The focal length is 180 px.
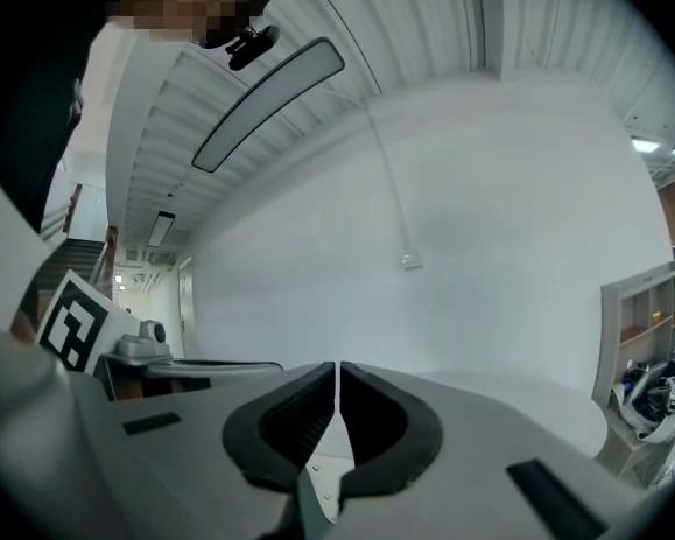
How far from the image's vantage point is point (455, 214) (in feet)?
2.514

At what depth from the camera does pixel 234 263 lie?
1660 mm

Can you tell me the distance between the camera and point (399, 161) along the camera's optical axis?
934 mm

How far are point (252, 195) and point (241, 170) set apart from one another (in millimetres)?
293

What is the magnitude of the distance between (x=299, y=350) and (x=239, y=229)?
4.426 ft

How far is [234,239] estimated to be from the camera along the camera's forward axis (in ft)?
5.591

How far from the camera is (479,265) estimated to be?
2.276ft

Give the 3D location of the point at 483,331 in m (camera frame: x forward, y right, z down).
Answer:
(0.653, 0.674, 0.284)

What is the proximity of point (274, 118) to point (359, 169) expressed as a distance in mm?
829

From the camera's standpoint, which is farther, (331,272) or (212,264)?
(212,264)

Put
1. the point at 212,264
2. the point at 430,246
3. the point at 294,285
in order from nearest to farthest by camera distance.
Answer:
the point at 430,246 < the point at 294,285 < the point at 212,264

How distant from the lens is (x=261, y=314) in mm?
1379

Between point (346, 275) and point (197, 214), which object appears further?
point (197, 214)

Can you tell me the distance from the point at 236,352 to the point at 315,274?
1261 millimetres

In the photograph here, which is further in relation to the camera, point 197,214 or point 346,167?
point 197,214

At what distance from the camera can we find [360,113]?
1.112 meters

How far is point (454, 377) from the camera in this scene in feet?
2.237

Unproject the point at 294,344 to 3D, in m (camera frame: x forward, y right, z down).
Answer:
(1.171, -0.305, 0.528)

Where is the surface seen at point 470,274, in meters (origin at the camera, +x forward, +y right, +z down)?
(0.712, 0.622, 0.021)

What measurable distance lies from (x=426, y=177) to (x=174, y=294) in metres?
4.292

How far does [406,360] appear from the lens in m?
0.809

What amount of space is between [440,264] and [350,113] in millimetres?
1359

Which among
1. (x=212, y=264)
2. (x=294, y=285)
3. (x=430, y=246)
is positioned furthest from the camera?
(x=212, y=264)
